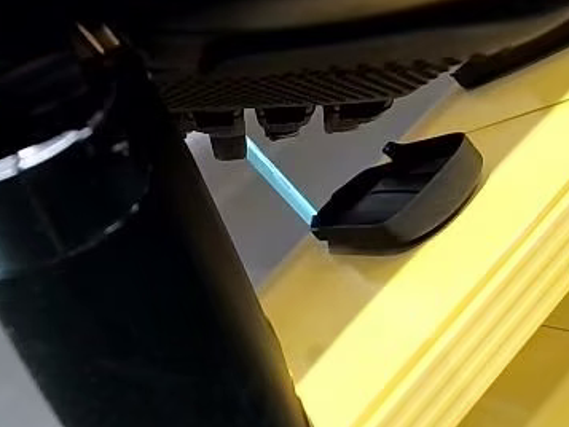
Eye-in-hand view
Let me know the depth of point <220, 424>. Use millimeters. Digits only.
69
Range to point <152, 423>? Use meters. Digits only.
0.065
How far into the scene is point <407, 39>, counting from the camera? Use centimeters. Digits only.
6.3
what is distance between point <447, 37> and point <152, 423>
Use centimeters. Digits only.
6.4
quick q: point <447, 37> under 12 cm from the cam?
Yes.
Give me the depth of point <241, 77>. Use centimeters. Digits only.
7.1
